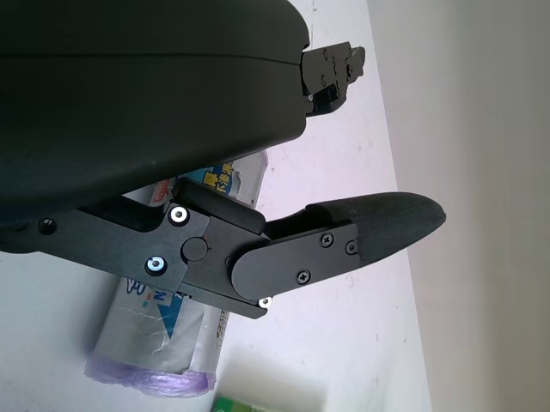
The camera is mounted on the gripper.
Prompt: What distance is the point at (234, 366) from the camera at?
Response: 159 millimeters

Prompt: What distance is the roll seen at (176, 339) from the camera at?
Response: 103 millimeters

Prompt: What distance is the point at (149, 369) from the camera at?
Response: 99 millimeters

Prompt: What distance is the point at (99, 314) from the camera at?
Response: 115 millimeters

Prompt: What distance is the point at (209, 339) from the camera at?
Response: 110 millimeters

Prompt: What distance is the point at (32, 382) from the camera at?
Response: 99 millimeters

